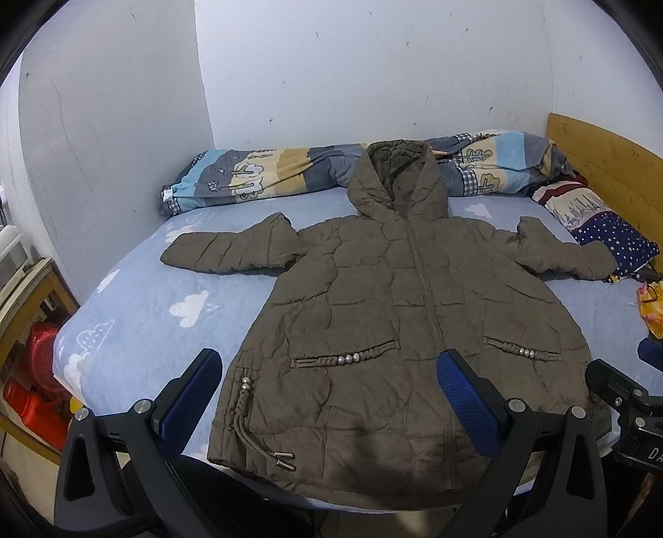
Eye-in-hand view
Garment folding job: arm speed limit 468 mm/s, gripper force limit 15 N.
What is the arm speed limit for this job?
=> 468 mm/s
When you look at this picture and think about how far things are from the camera, which would you say is nearer, the olive-brown quilted hooded coat at (385,314) or the rolled patterned quilt at (265,174)?
=> The olive-brown quilted hooded coat
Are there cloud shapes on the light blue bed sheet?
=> Yes, white clouds.
Tell me how far into the scene pixel (138,200) sits, measured from the camera.
=> Around 73.6 centimeters
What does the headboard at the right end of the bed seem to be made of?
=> It seems to be made of yellowish-brown wood.
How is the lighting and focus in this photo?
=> The room is evenly lit and the picture is mostly clear, with dark, curved corners from the wide lens.
